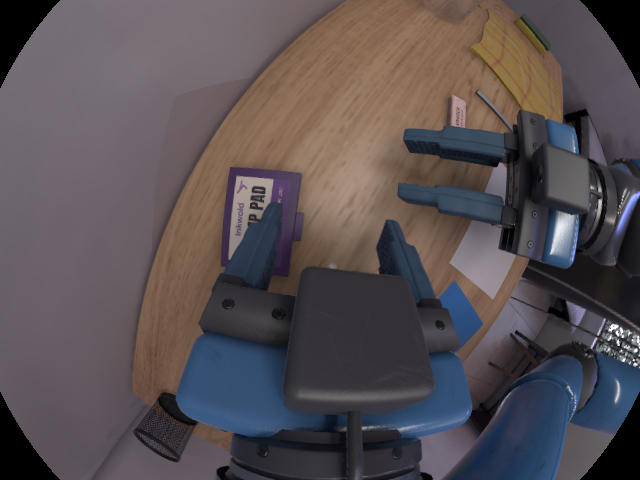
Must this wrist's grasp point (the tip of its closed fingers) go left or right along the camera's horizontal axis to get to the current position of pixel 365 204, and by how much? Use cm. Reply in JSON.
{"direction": "right", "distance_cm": 3.2}

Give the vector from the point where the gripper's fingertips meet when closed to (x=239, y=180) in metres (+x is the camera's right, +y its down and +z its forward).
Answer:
(-0.078, -0.041, 0.012)

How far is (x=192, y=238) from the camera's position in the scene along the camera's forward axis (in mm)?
190

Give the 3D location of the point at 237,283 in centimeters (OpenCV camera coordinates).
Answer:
(-3.5, 1.8, 8.4)

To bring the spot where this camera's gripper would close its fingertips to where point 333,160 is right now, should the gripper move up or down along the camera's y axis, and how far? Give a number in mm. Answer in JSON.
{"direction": "up", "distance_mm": 61}

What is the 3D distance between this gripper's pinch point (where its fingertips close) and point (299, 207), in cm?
4.5

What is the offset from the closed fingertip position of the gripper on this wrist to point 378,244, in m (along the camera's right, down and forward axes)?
(0.035, 0.014, 0.001)

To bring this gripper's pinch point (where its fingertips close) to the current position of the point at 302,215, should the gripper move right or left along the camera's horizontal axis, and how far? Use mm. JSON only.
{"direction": "left", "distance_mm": 24}

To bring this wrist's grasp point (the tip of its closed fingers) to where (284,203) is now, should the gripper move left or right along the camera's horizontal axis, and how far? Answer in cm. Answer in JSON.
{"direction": "left", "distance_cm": 3.9}

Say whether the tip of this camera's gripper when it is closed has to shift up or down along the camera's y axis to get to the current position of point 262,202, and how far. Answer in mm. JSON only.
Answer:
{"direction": "up", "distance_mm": 21}

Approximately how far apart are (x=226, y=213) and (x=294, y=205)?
6.1cm

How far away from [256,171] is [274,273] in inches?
3.52

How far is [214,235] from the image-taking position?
19.0 cm

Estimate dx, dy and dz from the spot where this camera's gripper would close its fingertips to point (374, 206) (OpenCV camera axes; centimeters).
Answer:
(4.1, -2.1, 3.2)

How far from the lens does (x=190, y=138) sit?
153 mm

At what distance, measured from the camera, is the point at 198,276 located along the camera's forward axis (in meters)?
0.195

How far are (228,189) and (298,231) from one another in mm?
72

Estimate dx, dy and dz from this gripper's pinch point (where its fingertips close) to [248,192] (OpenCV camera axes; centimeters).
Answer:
(-7.0, -3.0, 1.4)

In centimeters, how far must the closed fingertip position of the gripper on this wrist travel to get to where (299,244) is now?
4.7

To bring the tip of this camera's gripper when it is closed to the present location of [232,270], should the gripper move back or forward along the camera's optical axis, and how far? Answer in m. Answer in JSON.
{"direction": "back", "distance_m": 0.067}
